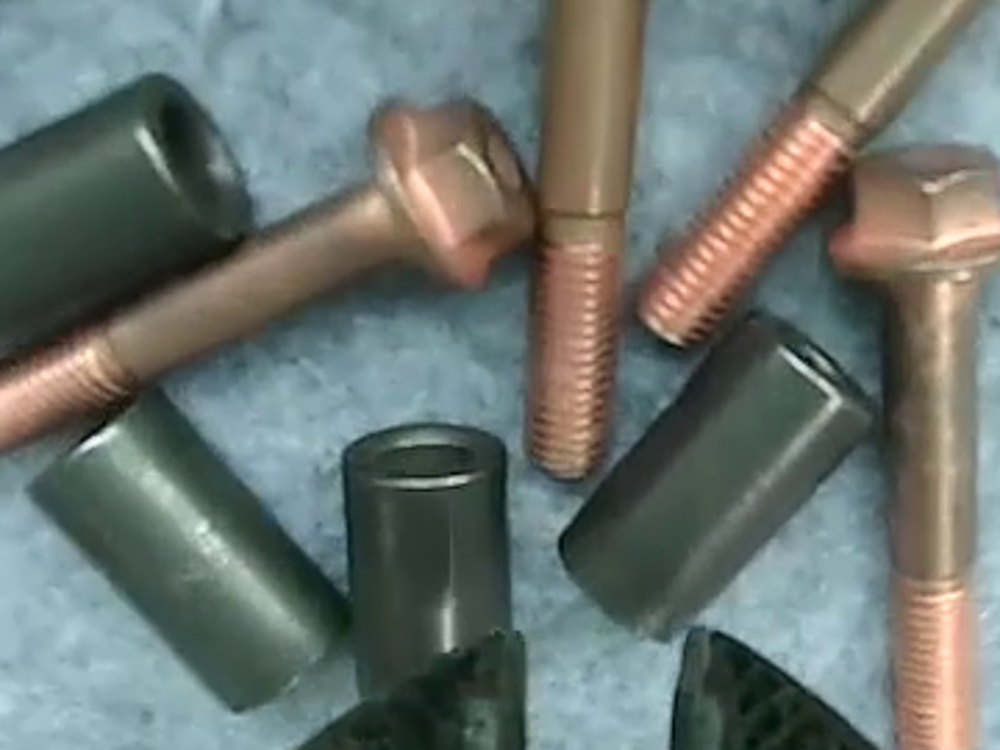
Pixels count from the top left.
> After a horizontal mirror of the image, is the copper bolt near column 445, row 206 found to the left or right of the outermost bolt near column 931, row 229?
Right
> Moving from the copper bolt near column 445, row 206 to the outermost bolt near column 931, row 229, does the horizontal pixel coordinate increase?
Yes
